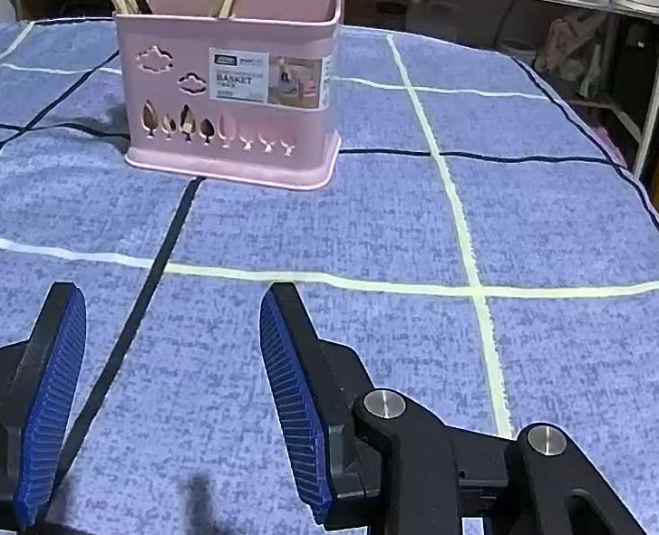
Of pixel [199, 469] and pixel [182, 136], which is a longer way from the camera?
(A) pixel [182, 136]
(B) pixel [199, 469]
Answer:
A
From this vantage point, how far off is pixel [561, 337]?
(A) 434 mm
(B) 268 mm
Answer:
B
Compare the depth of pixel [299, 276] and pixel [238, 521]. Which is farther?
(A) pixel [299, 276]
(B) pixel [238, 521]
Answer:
A
